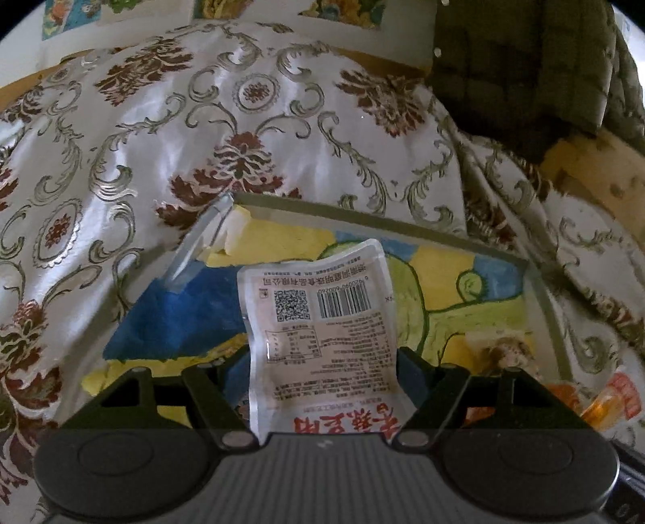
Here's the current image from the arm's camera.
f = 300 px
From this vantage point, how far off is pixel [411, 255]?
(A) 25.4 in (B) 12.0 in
B
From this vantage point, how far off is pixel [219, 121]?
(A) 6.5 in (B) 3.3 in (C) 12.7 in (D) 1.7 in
C
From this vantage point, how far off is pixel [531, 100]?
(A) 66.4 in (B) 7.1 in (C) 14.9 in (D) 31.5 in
C
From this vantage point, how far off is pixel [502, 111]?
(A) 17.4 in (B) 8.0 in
A
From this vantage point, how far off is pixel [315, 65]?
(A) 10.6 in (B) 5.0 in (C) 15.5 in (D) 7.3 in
C
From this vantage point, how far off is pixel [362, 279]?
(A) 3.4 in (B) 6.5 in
B
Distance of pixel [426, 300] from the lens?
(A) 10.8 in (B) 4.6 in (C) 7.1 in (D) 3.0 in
A
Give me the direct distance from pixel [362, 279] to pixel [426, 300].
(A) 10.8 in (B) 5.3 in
B
